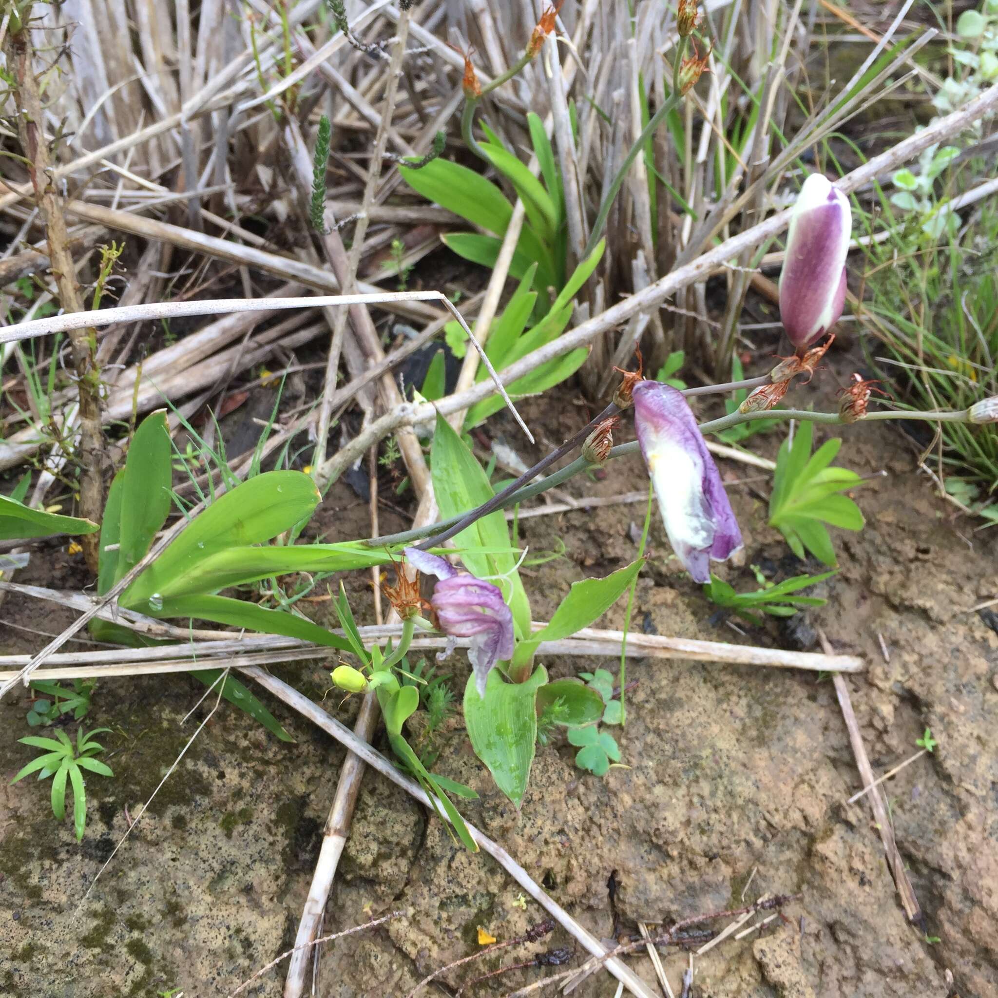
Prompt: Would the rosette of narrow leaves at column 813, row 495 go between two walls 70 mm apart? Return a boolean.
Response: True

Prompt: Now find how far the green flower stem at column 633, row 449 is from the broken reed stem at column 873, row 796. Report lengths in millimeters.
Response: 152 mm

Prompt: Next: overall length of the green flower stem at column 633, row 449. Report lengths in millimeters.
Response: 146 mm

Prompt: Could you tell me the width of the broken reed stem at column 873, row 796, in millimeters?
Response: 4 mm

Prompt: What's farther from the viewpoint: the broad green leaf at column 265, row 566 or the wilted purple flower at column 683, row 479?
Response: The broad green leaf

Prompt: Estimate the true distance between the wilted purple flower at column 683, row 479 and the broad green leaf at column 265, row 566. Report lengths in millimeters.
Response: 116 mm

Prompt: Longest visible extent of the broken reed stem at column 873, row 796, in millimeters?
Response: 93 mm

